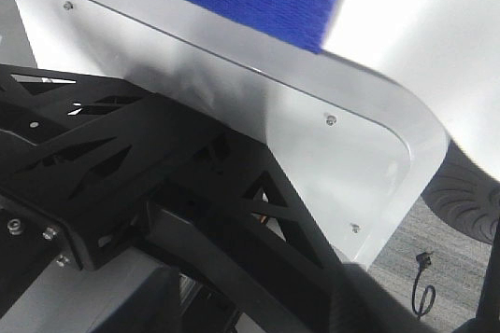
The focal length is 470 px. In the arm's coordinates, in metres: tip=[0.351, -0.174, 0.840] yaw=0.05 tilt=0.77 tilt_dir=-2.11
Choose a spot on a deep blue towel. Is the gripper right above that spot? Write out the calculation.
Deep blue towel: pixel (285, 4)
Going straight down, the gripper lands at: (367, 91)
Gap right in the picture ≈ -0.032 m
Gap up in the picture ≈ 0.028 m
Picture right, in the arm's axes = (cos(yaw), sin(yaw)) = (cos(0.05), sin(0.05)) = (0.999, 0.050)
Picture up, in the arm's axes = (-sin(yaw), cos(yaw)) = (-0.050, 0.999)
Move = gap right × picture right + gap up × picture up = -0.032 × (0.999, 0.050) + 0.028 × (-0.050, 0.999) = (-0.033, 0.026) m
Goal = tip + move = (0.351, -0.174) + (-0.033, 0.026) = (0.318, -0.148) m
Length of the move = √((-0.033)² + 0.026²) = 0.042 m
Lined up (within 0.02 m)? 0.042 ≥ 0.02, so no
